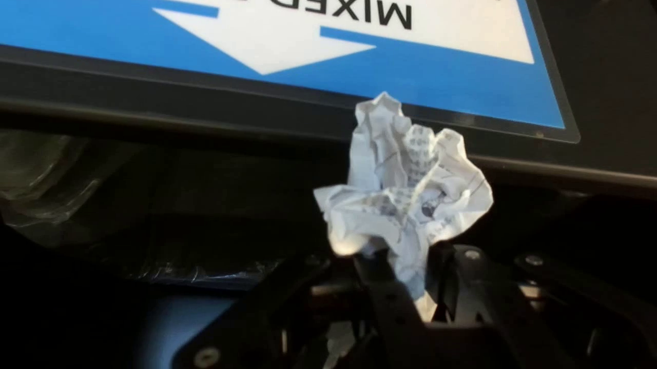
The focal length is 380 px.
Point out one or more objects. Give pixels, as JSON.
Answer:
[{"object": "crumpled paper", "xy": [402, 190]}]

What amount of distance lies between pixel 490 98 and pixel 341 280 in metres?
0.118

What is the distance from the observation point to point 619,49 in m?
0.213

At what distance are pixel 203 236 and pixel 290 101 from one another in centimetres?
40.3

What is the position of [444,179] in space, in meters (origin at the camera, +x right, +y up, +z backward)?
(0.042, 0.003, -0.139)

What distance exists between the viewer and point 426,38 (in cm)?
18.7

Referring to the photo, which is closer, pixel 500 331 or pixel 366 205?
pixel 500 331

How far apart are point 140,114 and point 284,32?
0.073m

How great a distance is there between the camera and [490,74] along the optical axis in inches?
7.28

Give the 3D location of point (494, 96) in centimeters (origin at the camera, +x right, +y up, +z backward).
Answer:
(7.8, 4.3, -17.9)

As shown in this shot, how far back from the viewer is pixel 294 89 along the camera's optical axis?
0.522 ft

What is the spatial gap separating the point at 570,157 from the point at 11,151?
302 mm

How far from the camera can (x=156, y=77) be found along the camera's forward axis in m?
0.150

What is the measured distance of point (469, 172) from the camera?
140 millimetres

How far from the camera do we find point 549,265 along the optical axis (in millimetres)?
117

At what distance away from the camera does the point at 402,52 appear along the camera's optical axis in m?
0.180

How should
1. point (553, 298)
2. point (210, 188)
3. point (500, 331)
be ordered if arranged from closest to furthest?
point (500, 331)
point (553, 298)
point (210, 188)

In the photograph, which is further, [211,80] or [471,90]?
[471,90]
